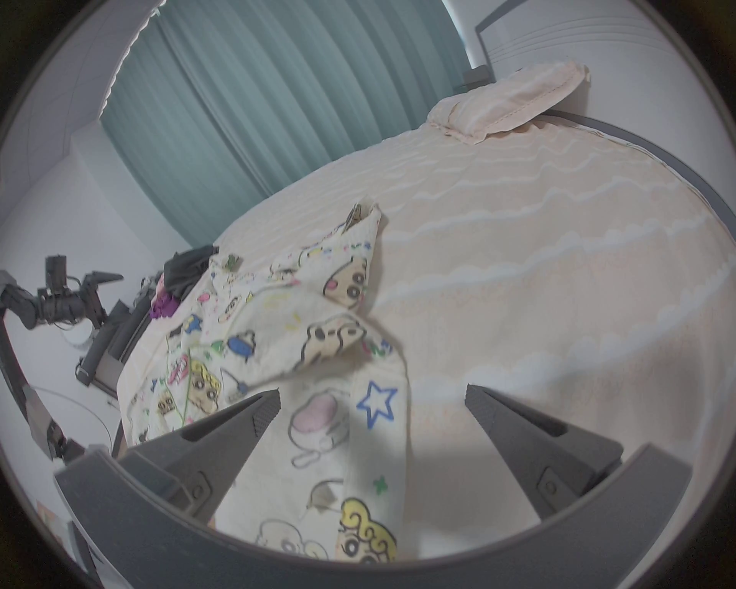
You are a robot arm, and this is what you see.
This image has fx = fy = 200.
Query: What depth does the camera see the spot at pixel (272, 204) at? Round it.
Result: 85 centimetres
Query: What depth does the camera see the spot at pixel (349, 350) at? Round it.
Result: 12 centimetres
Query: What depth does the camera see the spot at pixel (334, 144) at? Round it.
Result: 117 centimetres
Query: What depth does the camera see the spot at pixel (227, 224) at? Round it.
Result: 181 centimetres
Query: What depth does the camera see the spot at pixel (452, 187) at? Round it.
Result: 23 centimetres
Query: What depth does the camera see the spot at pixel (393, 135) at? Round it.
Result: 109 centimetres
